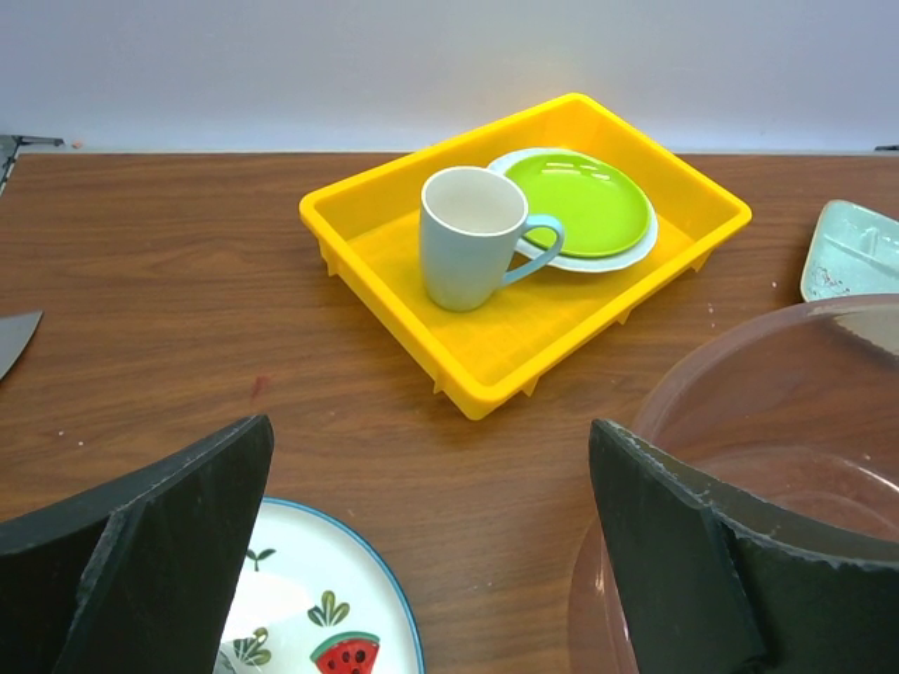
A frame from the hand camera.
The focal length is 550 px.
Out of the yellow tray at (488, 354) and the watermelon motif, the one positioned closer to the gripper's fingertips is the watermelon motif.
With respect to the white blue-rimmed plate at (319, 604), the fingertips show up on the right side of the frame.
In image terms, the vertical direction the yellow tray at (488, 354) must move to reach the white blue-rimmed plate at (319, 604) is down.
the depth move for the yellow tray at (488, 354) to reach the white blue-rimmed plate at (319, 604), relative to the camera, is closer
